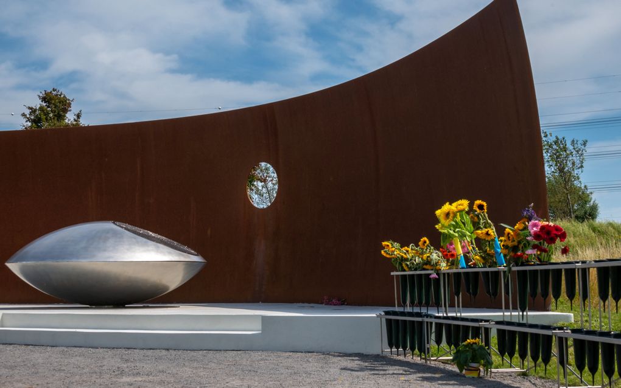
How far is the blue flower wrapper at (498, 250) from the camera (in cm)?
652.3
